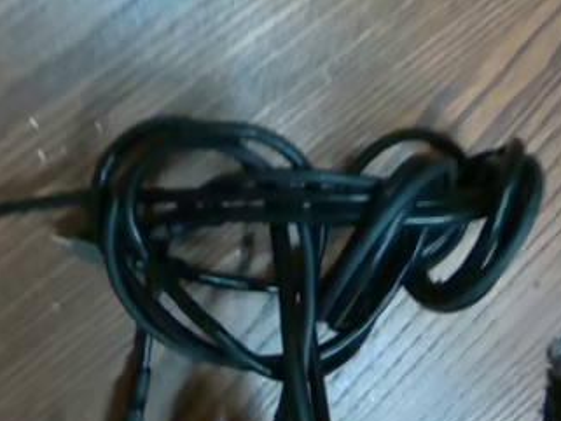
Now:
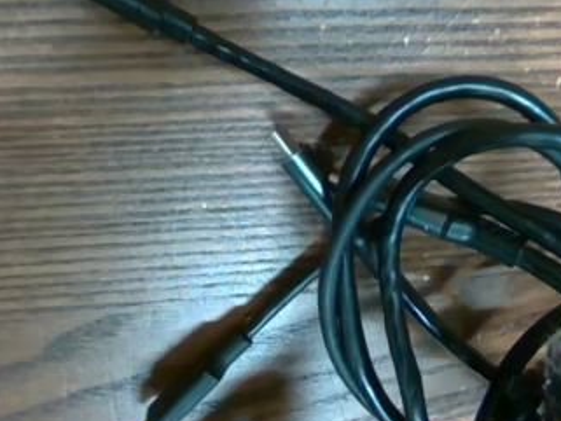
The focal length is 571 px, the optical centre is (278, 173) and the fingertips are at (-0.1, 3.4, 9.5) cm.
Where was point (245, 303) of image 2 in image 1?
[133, 348]
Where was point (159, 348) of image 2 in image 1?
[100, 416]
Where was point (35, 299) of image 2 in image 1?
out of view
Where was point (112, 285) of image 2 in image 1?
[38, 395]
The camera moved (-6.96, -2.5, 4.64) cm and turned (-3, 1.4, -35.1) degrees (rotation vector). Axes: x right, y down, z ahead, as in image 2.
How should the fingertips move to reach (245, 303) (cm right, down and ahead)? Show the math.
In image 1: (133, 348)
Lens distortion: small
With the camera's turn undone = (133, 348) rotated by (3, -1.4, 35.1) degrees = (55, 200)
Disparity in x = 55 − 245 = -190 px
Pixels from centre = 55 − 278 = -223 px
Depth = (focal length × move right − pixels from centre × move ahead) ÷ disparity = (571 × (-6.96) − (-223) × 4.64) ÷ (-190) = (-3974.16 − (-1034.72)) ÷ (-190) = -2939.44 ÷ (-190) = 15.5 cm
Right of the camera = (x − centre x) × depth ÷ focal length = (245 − 278) × 15.5 ÷ 571 = -0.9 cm
Down from the camera = (y − centre y) × depth ÷ focal length = (303 − 173) × 15.5 ÷ 571 = 3.5 cm
Offset = (right, down, depth) − fingertips = (-0.9, 3.5, 15.5) − (-0.1, 3.4, 9.5) = (-0.8, 0.1, 6.0) cm
Would closing now pinch that exact spot? no
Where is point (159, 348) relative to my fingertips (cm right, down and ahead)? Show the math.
In image 1: (100, 416)
Lens distortion: small
With the camera's turn undone = (100, 416) rotated by (3, -1.4, 35.1) degrees = (-10, 237)
Disparity in x = -10 − 159 = -169 px
Pixels from centre = -10 − 278 = -288 px
Depth = (focal length × move right − pixels from centre × move ahead) ÷ disparity = (571 × (-6.96) − (-288) × 4.64) ÷ (-169) = (-3974.16 − (-1336.32)) ÷ (-169) = -2637.84 ÷ (-169) = 15.6 cm
Right of the camera = (x − centre x) × depth ÷ focal length = (159 − 278) × 15.6 ÷ 571 = -3.3 cm
Down from the camera = (y − centre y) × depth ÷ focal length = (348 − 173) × 15.6 ÷ 571 = 4.8 cm
Offset = (right, down, depth) − fingertips = (-3.3, 4.8, 15.6) − (-0.1, 3.4, 9.5) = (-3.2, 1.4, 6.1) cm
Would closing now pinch that exact spot? no
